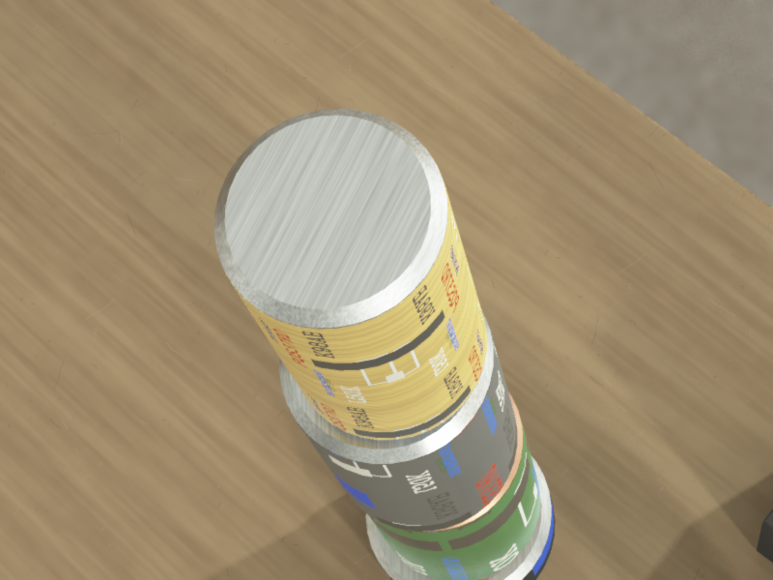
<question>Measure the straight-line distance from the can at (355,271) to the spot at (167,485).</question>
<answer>41.0 cm</answer>
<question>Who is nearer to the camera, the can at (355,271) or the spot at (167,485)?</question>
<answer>the can at (355,271)</answer>
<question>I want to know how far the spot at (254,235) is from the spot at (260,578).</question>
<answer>38.6 cm</answer>
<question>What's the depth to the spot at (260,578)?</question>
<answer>84.7 cm</answer>
